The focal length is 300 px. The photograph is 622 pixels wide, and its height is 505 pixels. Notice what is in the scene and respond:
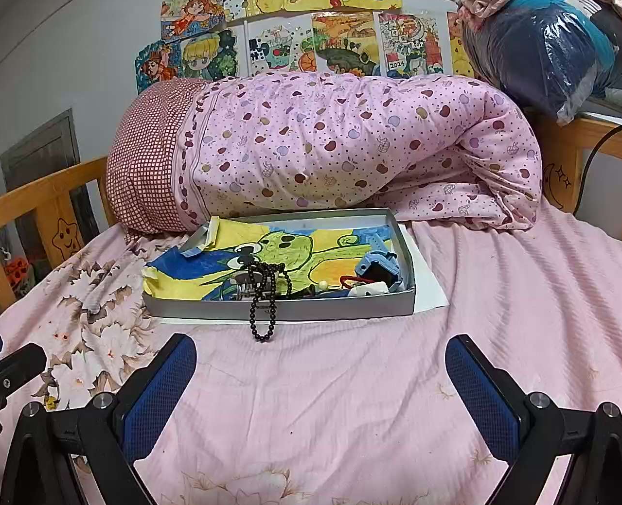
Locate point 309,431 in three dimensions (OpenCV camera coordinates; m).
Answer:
(-0.002, 0.137, 0.201)

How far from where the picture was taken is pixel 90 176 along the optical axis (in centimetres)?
60.4

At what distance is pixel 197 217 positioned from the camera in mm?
543

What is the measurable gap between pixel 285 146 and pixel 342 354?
0.343 meters

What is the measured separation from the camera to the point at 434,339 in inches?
10.54

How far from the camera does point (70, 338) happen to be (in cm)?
30.4

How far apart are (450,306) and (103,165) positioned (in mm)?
858

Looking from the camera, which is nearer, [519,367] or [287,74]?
[519,367]

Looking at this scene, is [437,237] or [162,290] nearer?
[162,290]

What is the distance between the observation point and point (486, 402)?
7.2cm

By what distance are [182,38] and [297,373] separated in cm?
134.5

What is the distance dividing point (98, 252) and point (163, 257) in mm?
267

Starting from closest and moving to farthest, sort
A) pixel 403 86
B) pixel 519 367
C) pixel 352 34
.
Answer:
pixel 519 367, pixel 403 86, pixel 352 34

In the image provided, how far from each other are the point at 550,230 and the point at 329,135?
0.400 meters

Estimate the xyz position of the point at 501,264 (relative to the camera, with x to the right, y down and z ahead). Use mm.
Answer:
(254, 16, 341)

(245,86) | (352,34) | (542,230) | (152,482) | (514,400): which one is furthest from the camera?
(352,34)

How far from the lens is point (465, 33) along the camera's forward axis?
0.579m

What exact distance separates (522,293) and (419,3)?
49.58 inches

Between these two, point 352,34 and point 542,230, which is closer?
point 542,230

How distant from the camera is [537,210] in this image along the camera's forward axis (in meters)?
0.422

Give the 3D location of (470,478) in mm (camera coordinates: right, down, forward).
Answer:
(103, 148, 132)

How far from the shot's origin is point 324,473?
6.47 inches

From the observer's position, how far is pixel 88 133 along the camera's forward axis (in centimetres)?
111.3
